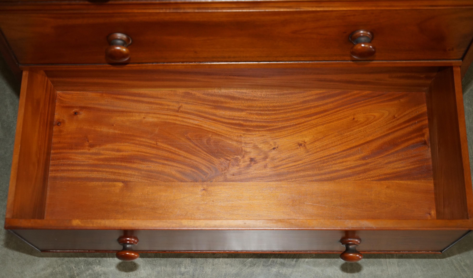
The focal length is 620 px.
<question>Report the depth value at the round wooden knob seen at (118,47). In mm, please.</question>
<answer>1248 mm</answer>
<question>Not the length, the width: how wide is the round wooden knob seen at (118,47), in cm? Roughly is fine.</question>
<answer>4 cm</answer>
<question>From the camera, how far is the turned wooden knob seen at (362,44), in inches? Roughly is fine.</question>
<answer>49 in</answer>
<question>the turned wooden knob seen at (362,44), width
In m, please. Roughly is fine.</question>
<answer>0.04 m</answer>
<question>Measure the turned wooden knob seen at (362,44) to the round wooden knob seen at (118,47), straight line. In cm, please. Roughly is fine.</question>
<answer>49 cm</answer>
